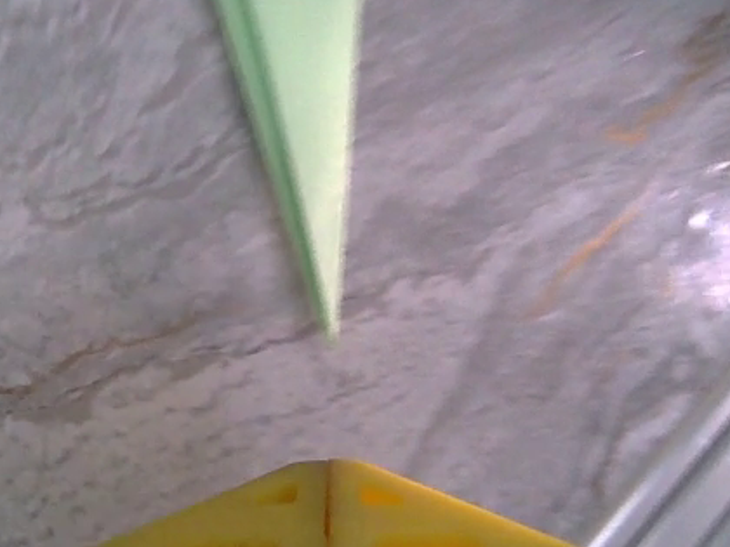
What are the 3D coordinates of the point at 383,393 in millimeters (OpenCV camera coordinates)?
(3, 21, 121)

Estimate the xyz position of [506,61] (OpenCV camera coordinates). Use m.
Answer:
(0.025, -0.037, 0.120)

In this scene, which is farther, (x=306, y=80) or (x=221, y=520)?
(x=306, y=80)

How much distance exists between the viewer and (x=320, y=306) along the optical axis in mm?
109

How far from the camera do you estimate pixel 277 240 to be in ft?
0.33

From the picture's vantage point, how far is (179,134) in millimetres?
89

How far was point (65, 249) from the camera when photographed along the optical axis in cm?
8.4

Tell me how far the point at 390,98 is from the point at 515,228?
0.04 m

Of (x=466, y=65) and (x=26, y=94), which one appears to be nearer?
(x=26, y=94)

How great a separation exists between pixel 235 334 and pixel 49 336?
27 millimetres

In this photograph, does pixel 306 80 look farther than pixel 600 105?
No

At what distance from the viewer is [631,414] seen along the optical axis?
0.17 meters

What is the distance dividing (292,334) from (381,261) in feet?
0.06

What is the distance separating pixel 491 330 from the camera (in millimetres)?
133

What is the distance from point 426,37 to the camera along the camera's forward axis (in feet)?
0.36

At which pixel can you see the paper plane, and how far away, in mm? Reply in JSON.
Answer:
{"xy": [303, 16], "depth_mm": 95}

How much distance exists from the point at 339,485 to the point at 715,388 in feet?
0.47

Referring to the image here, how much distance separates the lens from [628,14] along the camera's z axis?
0.444ft
